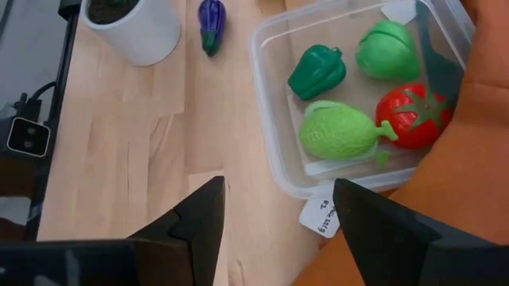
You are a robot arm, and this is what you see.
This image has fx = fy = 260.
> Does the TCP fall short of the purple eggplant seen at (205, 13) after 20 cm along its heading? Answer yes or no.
Yes
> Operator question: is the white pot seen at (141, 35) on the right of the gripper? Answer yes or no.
No
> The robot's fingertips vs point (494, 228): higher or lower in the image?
Higher
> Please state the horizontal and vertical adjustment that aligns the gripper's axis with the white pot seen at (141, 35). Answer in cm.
Left: 14.4 cm, up: 7.2 cm
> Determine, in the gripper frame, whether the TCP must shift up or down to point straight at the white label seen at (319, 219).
Down
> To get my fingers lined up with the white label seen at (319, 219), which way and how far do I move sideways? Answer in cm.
Right: 4.9 cm
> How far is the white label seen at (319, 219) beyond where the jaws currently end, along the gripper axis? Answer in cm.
Around 9.4 cm
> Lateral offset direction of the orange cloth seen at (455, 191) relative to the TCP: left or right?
Right
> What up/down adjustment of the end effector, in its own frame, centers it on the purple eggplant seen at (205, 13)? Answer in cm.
Up: 9.7 cm
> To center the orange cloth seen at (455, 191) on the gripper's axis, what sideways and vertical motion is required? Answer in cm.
Right: 11.3 cm, down: 2.4 cm
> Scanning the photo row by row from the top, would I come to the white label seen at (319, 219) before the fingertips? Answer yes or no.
No
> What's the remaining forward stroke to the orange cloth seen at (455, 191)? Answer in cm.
Around 4.0 cm
